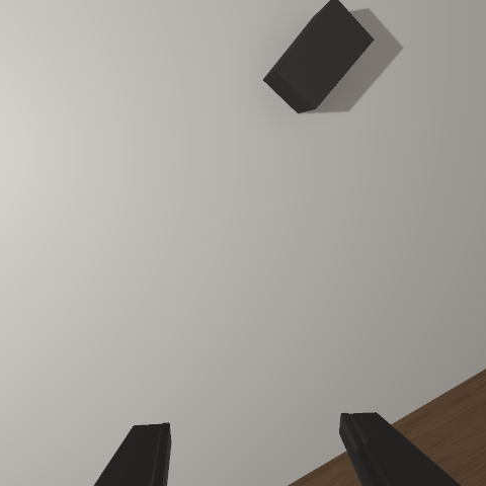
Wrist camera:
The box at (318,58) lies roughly 291 millimeters from the fingertips.
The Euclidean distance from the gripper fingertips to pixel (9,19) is 377 millimeters.
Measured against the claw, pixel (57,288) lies left.
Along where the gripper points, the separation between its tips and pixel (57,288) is 277 millimeters.
